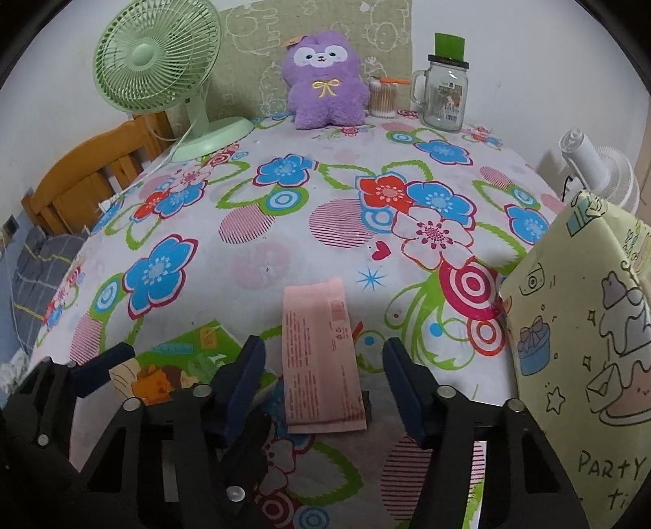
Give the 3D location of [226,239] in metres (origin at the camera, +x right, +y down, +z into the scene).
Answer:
(-0.084, -0.034, 0.204)

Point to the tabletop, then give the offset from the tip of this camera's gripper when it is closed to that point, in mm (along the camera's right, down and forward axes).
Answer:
(252, 252), offset (-56, -57, 61)

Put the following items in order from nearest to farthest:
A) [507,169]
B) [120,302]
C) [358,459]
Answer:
[358,459], [120,302], [507,169]

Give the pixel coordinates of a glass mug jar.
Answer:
[444,94]

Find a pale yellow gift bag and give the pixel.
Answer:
(586, 326)

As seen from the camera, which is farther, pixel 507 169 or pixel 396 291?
pixel 507 169

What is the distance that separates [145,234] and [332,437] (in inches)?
10.71

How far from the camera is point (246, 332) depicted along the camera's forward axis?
5.87 inches

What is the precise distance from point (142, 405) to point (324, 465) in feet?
0.288

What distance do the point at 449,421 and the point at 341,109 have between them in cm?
41.4

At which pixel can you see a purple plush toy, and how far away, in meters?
(324, 81), 0.306 meters

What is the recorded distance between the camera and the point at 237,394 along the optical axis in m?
0.077

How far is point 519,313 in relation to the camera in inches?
4.31

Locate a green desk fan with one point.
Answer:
(159, 69)

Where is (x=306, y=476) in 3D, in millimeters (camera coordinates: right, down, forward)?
(-8, 98, 96)

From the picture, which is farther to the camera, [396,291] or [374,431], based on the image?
[396,291]

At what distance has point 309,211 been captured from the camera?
8.50 inches

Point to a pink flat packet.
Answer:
[320,360]

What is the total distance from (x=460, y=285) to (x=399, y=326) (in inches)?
2.25

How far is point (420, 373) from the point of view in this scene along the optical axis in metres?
0.084

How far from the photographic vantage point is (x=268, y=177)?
0.264 m

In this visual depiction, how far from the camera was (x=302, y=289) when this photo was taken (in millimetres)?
163

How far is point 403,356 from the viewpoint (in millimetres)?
94
